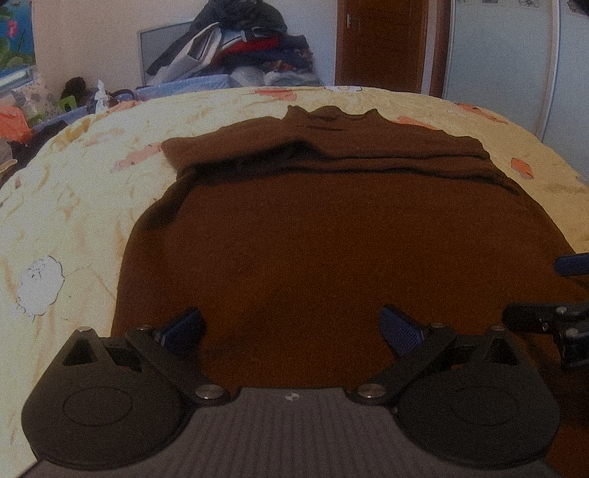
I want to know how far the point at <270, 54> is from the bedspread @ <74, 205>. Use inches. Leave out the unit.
78.2
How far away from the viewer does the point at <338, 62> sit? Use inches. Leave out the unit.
82.7
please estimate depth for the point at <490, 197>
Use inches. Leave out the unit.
9.6
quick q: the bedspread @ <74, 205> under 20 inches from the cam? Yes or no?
yes
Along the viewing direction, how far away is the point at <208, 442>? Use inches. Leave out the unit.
1.7
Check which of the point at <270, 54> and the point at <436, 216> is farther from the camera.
point at <270, 54>
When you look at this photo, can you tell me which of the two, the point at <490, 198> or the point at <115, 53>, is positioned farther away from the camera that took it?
point at <115, 53>
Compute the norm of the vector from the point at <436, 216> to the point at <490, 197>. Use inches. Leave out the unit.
4.0
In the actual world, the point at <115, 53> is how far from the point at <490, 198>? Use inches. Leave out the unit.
119.2
